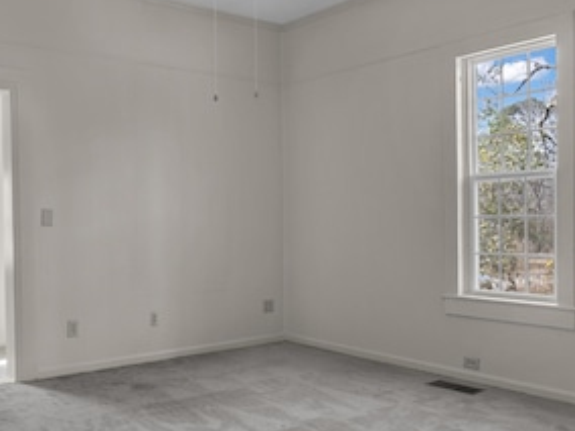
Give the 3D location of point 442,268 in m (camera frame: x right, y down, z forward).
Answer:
(1.18, 0.40, 4.98)

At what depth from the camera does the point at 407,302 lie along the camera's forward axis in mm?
5255

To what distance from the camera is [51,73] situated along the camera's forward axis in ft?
16.7

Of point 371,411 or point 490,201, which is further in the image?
point 490,201

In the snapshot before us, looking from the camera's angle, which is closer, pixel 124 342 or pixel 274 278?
pixel 124 342

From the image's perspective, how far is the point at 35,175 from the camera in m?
4.96

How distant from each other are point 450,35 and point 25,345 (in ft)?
12.8

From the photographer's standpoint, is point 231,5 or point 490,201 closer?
point 490,201

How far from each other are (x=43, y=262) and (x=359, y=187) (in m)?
2.65

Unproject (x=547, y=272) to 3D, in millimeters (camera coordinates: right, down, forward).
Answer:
(1764, 389, 4454)

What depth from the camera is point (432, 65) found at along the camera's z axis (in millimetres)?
5054

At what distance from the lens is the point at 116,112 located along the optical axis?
5418 millimetres

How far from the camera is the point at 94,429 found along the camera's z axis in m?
3.74

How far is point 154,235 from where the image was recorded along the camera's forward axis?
5615 mm

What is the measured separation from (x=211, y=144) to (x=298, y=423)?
2.97 metres

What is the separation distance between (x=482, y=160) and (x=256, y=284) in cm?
248

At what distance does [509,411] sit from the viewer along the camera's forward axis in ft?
13.1

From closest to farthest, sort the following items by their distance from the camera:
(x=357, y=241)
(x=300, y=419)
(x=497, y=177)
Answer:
(x=300, y=419)
(x=497, y=177)
(x=357, y=241)

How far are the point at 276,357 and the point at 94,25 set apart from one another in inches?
123

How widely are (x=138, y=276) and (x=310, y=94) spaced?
90.8 inches

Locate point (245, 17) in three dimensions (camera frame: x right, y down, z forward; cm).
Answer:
(-39, -185, 621)

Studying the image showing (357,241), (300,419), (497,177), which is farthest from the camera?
(357,241)

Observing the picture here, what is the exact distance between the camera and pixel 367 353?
5.60 meters
